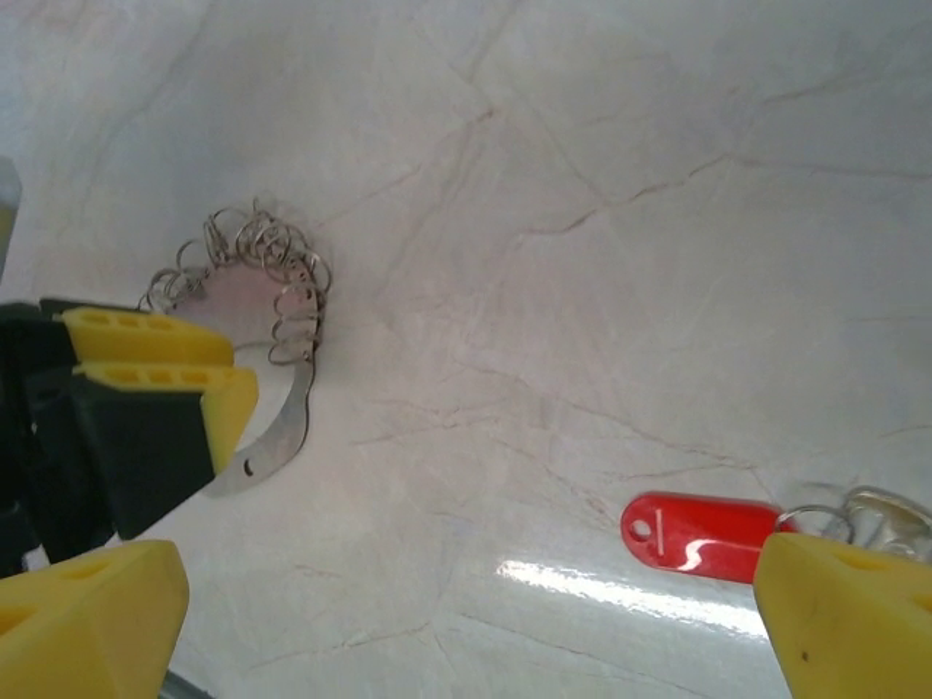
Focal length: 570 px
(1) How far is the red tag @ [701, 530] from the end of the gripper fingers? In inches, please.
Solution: 3.9 inches
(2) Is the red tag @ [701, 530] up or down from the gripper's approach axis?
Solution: down
